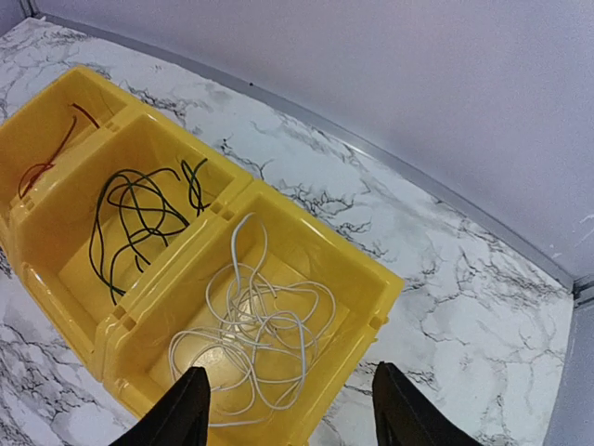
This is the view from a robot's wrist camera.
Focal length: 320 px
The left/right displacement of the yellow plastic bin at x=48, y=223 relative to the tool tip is 7.4 inches to the left.
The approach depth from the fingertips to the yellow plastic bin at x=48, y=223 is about 4.7 inches.
